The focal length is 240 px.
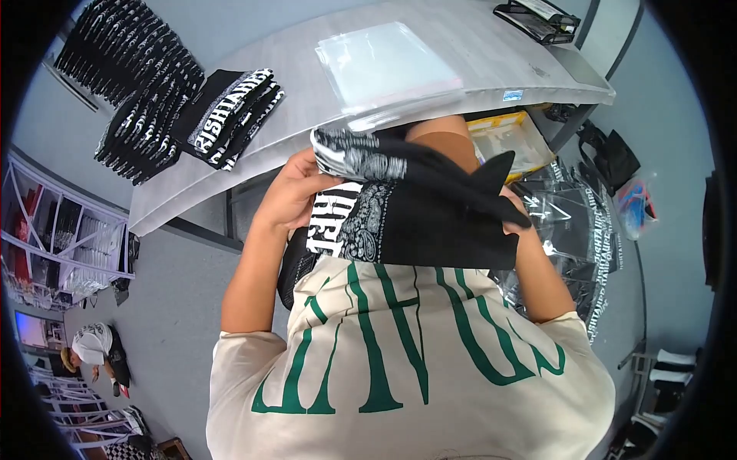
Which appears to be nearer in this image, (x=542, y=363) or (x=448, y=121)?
(x=542, y=363)

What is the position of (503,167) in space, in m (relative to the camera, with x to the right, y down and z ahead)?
(0.170, -0.076, 0.238)

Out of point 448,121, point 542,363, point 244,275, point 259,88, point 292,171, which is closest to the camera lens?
point 542,363

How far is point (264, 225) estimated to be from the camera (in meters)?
0.30

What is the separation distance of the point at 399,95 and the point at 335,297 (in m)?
0.39

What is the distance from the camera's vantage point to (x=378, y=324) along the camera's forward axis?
25.3 cm

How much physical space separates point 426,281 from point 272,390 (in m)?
0.23

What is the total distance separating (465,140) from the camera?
48.3 cm

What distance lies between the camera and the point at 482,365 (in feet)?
0.57

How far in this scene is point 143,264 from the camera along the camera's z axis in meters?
1.14

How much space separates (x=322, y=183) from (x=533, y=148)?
49.70 inches

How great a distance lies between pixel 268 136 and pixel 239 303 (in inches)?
13.51

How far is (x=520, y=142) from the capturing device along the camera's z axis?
1000 millimetres

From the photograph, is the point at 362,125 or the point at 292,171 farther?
the point at 362,125

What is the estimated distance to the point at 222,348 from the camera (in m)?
0.28

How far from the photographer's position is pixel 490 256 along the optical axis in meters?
0.24

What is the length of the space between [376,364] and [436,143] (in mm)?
465

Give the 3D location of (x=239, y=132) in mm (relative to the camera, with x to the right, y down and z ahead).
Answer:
(-256, -207, 416)

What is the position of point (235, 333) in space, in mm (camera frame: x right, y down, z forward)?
(-209, 170, 323)

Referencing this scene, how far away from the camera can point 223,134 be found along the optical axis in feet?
1.25

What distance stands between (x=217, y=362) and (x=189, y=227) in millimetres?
1040

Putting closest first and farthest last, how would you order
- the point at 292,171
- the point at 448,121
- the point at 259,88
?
the point at 292,171 < the point at 259,88 < the point at 448,121
